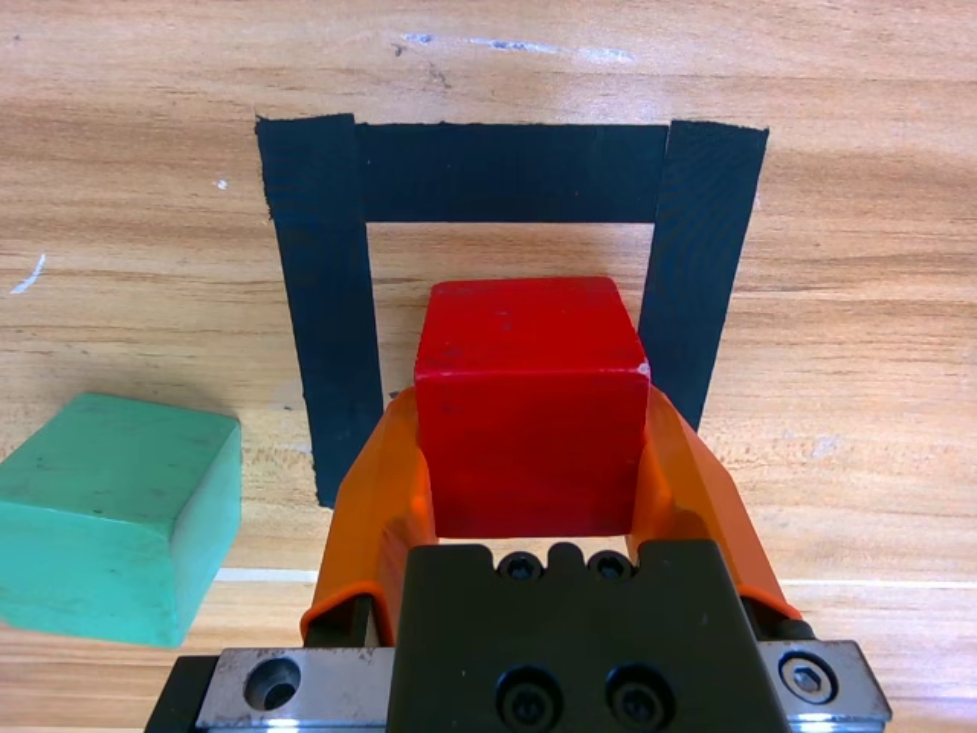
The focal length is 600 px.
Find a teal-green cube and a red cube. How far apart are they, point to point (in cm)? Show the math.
Teal-green cube: at (119, 497), depth: about 12.5 cm
Red cube: at (535, 374), depth: about 9.9 cm
Difference across the image: about 8.9 cm
Depth difference = 12.5 - 9.9 = 2.6 cm
Total distance = sqrt(difference across the image^2 + depth difference^2) = sqrt(8.9^2 + 2.6^2) = 9.3 cm
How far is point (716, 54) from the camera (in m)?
0.112
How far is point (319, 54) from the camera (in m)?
0.113
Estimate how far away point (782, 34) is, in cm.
11.0
